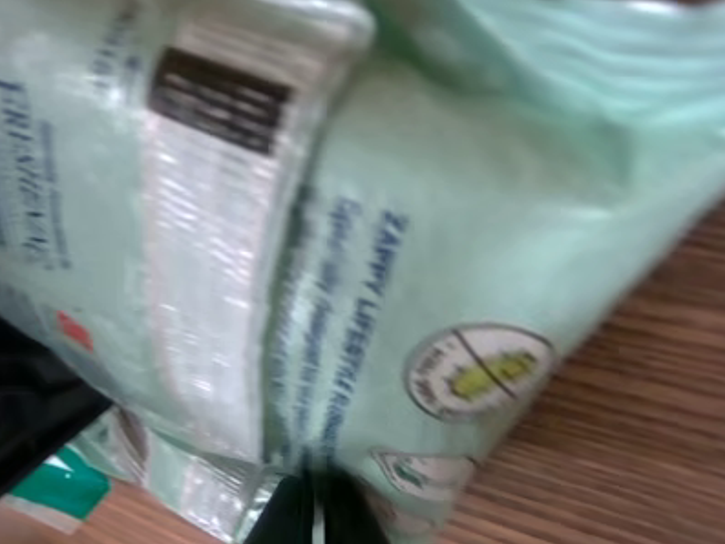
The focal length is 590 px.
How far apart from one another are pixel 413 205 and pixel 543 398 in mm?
43

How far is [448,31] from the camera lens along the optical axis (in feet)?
0.186

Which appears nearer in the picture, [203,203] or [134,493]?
[203,203]

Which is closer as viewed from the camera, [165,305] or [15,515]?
[165,305]

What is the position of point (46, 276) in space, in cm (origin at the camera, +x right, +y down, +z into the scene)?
(-4.4, 0.1, 7.9)

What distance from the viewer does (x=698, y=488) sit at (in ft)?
0.271

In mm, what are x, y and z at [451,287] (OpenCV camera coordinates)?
(9, 2, 61)

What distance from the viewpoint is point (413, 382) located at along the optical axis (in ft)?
0.234

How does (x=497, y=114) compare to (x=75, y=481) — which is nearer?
(x=497, y=114)

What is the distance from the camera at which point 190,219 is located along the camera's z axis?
0.061 meters

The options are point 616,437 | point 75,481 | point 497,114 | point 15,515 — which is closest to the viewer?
point 497,114

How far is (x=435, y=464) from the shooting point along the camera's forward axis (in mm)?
83

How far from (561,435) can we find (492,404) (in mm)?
21

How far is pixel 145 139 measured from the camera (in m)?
0.057

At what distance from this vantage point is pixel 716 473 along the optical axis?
0.080m

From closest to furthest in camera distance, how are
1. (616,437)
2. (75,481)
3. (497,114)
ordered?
1. (497,114)
2. (616,437)
3. (75,481)

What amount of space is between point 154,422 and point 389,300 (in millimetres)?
59

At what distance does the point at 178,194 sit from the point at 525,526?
0.268ft

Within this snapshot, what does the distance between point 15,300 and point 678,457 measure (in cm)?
9.9

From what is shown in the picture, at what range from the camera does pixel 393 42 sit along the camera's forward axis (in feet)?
0.184

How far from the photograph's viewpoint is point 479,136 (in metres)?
0.055

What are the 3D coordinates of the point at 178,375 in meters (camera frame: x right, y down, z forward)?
(-0.026, 0.015, 0.081)

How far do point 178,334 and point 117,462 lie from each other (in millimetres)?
64
